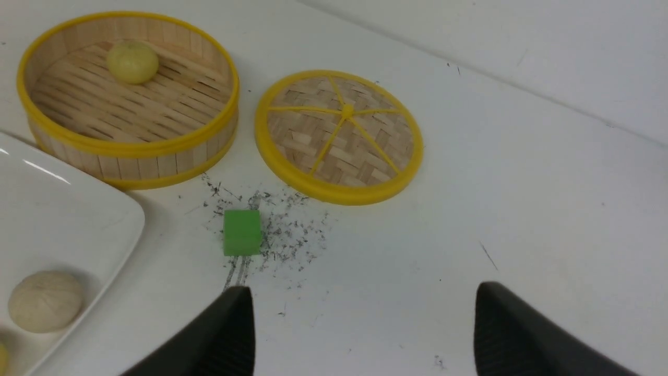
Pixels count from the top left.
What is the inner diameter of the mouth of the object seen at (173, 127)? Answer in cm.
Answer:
21.2 cm
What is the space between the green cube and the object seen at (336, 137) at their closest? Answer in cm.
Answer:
7.0 cm
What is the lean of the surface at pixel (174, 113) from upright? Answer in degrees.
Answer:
89 degrees
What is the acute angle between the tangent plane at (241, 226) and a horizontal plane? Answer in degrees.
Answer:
5 degrees
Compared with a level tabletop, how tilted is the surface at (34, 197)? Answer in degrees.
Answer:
2 degrees
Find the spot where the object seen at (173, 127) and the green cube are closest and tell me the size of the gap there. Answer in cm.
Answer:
7.2 cm
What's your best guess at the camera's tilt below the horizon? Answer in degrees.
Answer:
50 degrees
